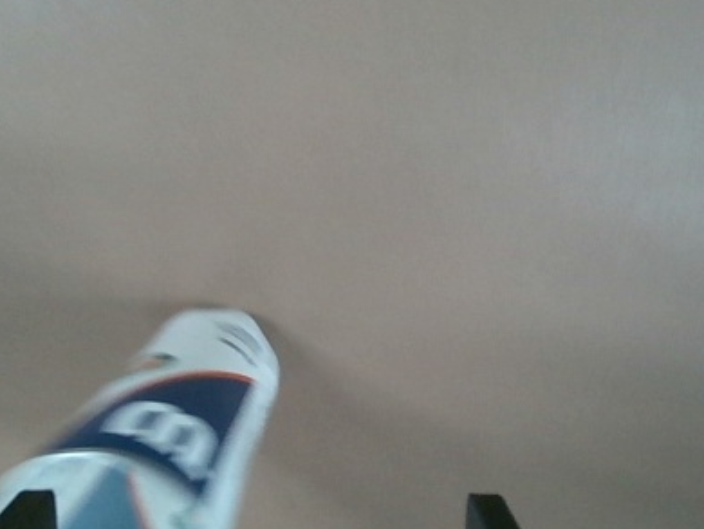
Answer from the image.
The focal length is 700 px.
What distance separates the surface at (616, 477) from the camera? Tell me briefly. Estimated at 438 millimeters.
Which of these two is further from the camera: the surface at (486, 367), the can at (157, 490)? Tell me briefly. The surface at (486, 367), by depth.
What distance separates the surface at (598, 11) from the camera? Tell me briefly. About 396 millimeters.
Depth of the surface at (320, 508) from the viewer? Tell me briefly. Approximately 436 millimeters.
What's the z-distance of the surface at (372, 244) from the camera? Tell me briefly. About 412 millimeters.
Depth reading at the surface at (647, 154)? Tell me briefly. 409 millimeters from the camera.
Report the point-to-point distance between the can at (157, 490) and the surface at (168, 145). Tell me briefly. Roughly 235 millimeters in a straight line.
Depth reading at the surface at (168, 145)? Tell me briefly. Looks like 399 millimeters.
